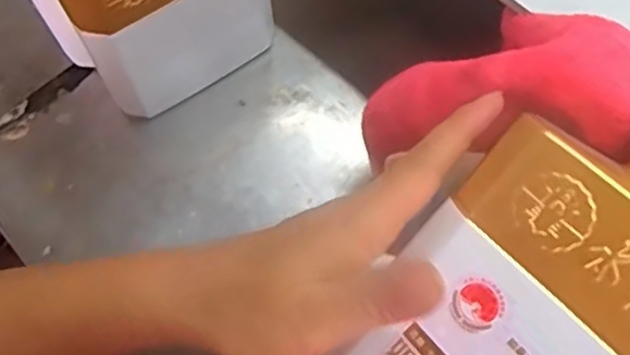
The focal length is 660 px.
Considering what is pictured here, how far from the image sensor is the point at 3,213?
388 mm

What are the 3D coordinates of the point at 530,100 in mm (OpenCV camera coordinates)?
(89, -33, 272)

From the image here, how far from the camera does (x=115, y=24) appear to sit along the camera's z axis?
32.1 cm

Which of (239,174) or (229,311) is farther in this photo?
(239,174)

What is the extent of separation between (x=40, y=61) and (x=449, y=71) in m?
0.273

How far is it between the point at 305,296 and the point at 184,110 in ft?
0.663

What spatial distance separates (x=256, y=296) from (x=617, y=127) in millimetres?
150

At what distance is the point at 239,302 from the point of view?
0.251 m

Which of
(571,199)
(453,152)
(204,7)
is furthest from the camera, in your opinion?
(204,7)

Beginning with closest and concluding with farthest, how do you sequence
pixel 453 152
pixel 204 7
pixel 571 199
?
pixel 571 199 < pixel 453 152 < pixel 204 7

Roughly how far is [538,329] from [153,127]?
0.256 meters

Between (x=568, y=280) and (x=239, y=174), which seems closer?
(x=568, y=280)

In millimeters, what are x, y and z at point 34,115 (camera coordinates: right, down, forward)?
(-180, -40, 411)

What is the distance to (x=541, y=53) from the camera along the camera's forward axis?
10.37 inches

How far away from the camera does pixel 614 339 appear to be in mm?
231

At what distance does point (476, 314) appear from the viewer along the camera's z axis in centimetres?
24.9

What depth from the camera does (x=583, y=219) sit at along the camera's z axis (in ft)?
0.762

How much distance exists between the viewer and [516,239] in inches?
9.52

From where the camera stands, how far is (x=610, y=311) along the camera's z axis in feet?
0.756

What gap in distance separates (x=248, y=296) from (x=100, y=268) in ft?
0.264

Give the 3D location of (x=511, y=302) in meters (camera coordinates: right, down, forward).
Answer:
(0.070, 0.043, 0.245)

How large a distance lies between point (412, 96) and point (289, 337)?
0.426 ft

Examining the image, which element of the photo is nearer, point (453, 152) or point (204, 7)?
point (453, 152)
